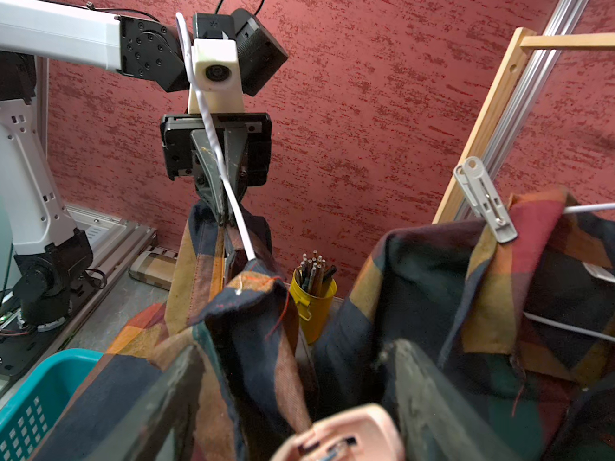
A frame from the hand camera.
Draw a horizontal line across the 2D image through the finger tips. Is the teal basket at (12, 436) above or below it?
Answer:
below
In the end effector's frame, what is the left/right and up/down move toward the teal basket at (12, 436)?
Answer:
0.285 metres left, 0.261 metres down
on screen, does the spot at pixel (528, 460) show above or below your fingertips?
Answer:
below
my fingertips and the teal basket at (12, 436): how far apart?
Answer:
0.402 metres
